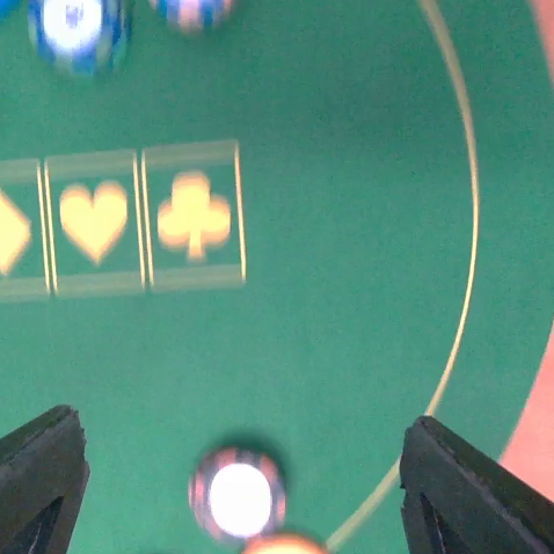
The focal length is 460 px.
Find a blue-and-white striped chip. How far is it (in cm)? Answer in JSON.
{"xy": [81, 35], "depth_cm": 19.0}
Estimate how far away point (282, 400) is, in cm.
20.2
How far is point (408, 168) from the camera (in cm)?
19.2
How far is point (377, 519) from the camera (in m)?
0.202
